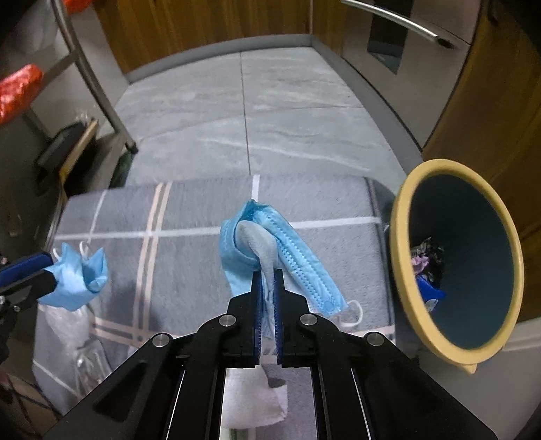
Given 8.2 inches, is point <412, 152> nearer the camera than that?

No.

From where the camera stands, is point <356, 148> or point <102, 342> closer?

Point <102, 342>.

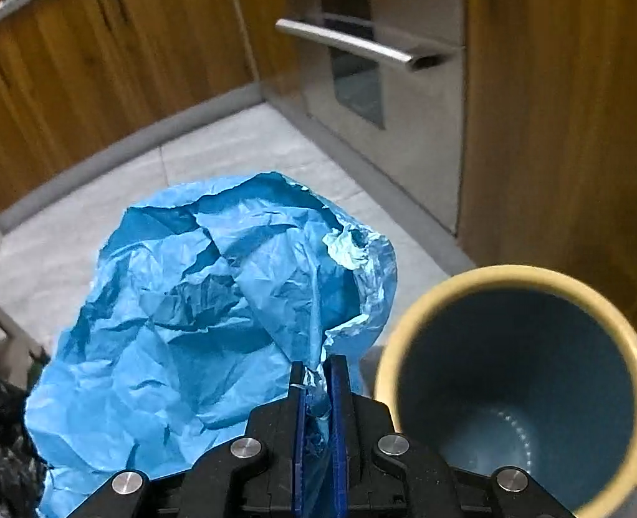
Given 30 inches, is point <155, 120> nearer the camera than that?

No.

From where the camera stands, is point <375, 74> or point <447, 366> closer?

Point <447, 366>.

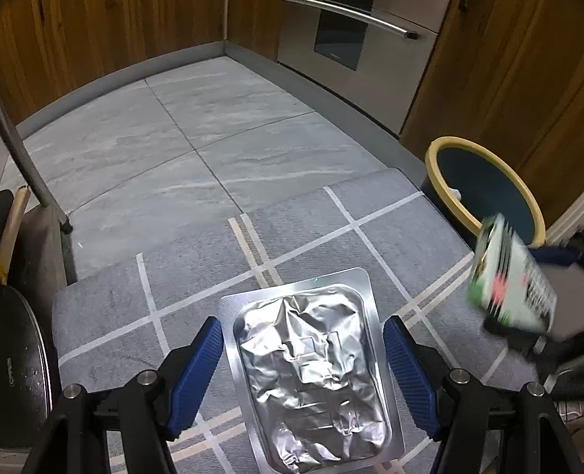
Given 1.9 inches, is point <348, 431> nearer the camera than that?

No.

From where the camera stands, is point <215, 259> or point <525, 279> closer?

Point <525, 279>.

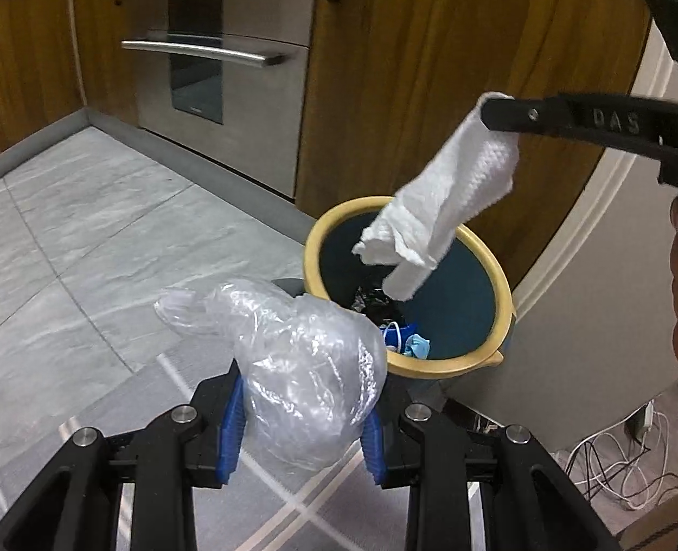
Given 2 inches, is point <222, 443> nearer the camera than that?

No.

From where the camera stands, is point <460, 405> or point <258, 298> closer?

Point <258, 298>.

